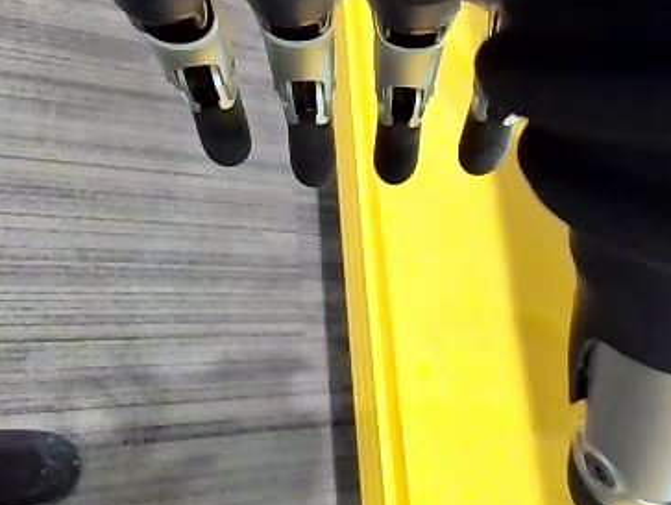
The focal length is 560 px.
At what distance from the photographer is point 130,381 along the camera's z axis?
581 mm

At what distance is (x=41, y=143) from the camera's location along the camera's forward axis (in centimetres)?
61.8

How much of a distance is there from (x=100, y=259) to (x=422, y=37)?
545mm

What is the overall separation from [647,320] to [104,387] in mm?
574

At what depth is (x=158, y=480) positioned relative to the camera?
56.5cm

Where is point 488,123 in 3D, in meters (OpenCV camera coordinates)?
(0.041, -0.035, 0.144)

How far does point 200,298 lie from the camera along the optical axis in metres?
0.62

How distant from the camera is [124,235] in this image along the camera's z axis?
61.5cm

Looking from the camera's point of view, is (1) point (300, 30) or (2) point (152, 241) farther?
(2) point (152, 241)

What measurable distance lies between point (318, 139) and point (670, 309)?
127 millimetres

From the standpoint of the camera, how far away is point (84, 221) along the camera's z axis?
608 millimetres

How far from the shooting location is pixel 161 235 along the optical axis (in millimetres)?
626

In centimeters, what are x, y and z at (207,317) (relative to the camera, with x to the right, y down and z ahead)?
(-13.5, 7.1, 62.2)

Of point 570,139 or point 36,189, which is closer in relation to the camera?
point 570,139

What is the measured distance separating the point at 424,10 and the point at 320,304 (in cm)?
57.6

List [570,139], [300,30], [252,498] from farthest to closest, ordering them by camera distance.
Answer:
1. [252,498]
2. [300,30]
3. [570,139]

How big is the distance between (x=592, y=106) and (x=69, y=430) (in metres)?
0.59

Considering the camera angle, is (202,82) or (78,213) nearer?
(202,82)

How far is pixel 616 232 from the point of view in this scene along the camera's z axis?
6.4 cm

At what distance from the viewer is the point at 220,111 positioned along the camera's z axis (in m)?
0.16

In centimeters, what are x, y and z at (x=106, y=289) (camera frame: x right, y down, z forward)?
(-22.6, 3.8, 59.7)

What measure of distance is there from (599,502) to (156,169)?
603mm

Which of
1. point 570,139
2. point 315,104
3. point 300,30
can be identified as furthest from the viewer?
point 315,104
